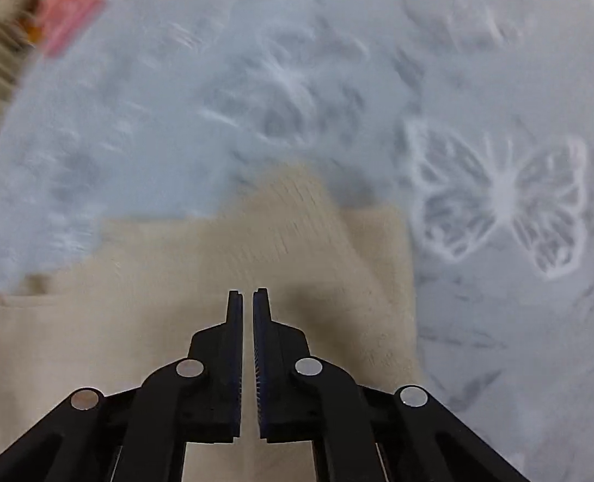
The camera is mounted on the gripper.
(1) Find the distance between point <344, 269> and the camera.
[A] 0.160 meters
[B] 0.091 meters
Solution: A
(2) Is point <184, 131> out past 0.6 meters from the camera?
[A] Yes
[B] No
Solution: B
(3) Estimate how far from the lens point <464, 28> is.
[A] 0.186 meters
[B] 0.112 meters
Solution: A
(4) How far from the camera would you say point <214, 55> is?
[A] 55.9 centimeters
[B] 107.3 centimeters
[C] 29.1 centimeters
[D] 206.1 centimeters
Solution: C
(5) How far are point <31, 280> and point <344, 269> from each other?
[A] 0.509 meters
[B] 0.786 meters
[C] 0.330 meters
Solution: C
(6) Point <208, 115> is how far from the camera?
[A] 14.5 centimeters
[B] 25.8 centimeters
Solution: B
